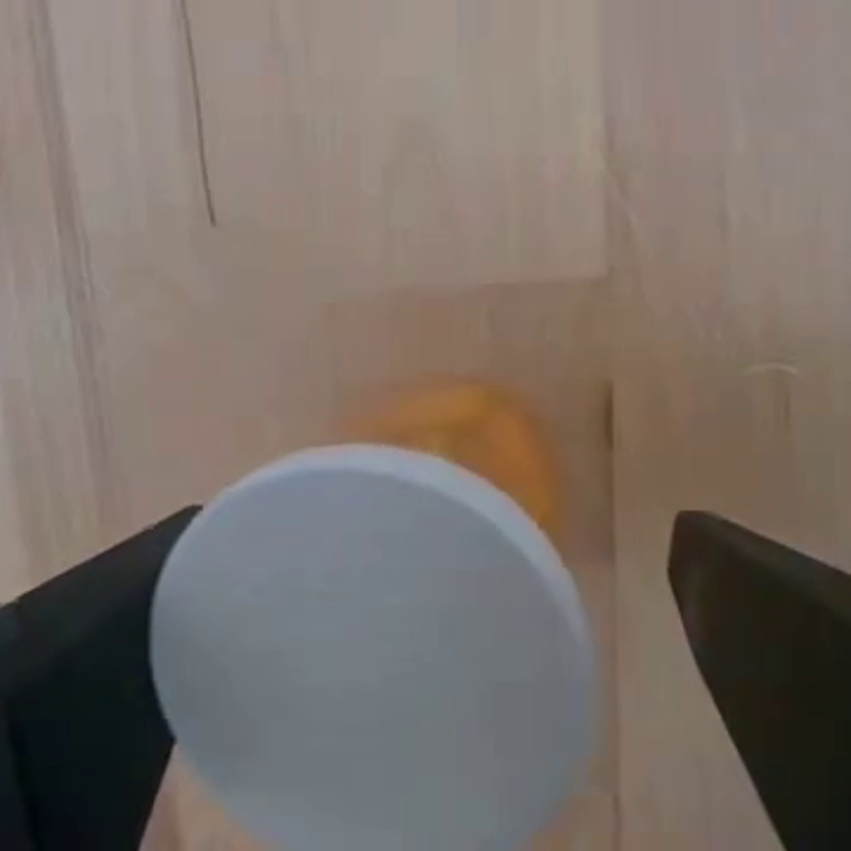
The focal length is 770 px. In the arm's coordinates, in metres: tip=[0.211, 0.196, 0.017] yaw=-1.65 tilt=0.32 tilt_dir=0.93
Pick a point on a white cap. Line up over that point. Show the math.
White cap: pixel (372, 658)
Where the gripper would land: (453, 551)
Offset right in the image ≈ 0.000 m
Offset up in the image ≈ 0.003 m
Image right, in the arm's axes = (cos(yaw), sin(yaw)) = (cos(-1.65), sin(-1.65)) = (-0.079, -0.997)
Image up, in the arm's axes = (-sin(yaw), cos(yaw)) = (0.997, -0.079)
Move = offset right · image right + offset up · image up = 0.000 · (-0.079, -0.997) + 0.003 · (0.997, -0.079) = (0.003, 0.000) m
New position = tip + move = (0.211, 0.196) + (0.003, 0.000) = (0.214, 0.196) m
Distance to move = √(0.003² + 0.000²) = 0.003 m
Lined up to begin with (within 0.02 m)? 0.003 < 0.02, so yes
